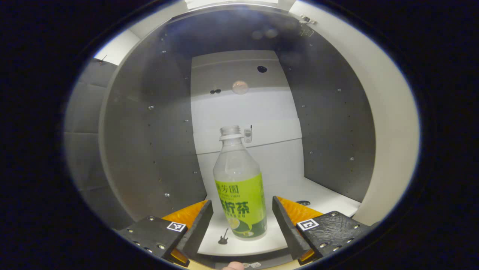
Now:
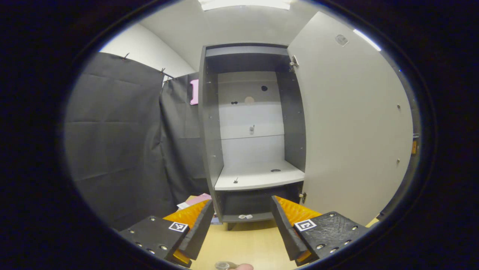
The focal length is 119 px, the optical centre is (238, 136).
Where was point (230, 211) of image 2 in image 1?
hidden
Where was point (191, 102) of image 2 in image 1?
hidden
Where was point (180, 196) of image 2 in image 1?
hidden
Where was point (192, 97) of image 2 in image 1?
hidden
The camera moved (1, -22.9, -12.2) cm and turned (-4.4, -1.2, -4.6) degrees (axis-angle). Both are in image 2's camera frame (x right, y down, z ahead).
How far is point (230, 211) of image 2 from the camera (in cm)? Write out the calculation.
In image 1: hidden, so can't triangulate
Depth by eye ≈ 48.6 cm
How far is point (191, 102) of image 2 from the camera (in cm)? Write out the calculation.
In image 1: hidden, so can't triangulate
Depth by eye ≈ 111.9 cm
